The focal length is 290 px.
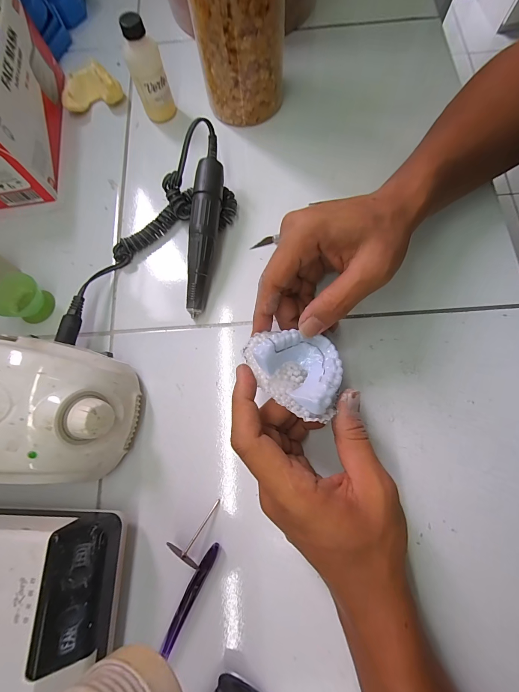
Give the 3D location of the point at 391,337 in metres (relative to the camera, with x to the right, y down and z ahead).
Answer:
(0.123, -0.008, 0.275)

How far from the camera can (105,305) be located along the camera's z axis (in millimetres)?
298

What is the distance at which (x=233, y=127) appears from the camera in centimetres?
34.5

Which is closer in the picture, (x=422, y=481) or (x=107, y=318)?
(x=422, y=481)

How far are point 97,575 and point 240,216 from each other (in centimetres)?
32.5

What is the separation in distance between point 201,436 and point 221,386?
4.8 centimetres

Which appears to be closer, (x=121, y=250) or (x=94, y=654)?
(x=94, y=654)

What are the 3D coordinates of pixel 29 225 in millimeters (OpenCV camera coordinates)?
(-253, -133, 323)

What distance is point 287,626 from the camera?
224 mm

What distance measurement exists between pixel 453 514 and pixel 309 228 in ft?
0.820

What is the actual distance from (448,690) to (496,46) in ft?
8.124

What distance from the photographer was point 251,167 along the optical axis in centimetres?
33.1

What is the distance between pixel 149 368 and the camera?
27.7 centimetres

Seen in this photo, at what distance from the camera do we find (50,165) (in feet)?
1.064

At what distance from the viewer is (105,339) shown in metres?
0.287

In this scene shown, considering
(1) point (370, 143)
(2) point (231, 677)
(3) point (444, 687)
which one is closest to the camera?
(3) point (444, 687)

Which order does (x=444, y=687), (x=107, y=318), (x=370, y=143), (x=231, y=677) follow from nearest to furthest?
(x=444, y=687) → (x=231, y=677) → (x=107, y=318) → (x=370, y=143)

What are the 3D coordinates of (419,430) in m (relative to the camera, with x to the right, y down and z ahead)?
(0.137, 0.072, 0.253)

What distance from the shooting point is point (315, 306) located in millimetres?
214

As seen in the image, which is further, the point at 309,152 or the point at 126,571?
the point at 309,152

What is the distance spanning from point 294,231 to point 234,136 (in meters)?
0.222

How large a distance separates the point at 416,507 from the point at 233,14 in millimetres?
439

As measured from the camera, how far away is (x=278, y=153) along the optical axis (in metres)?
0.335
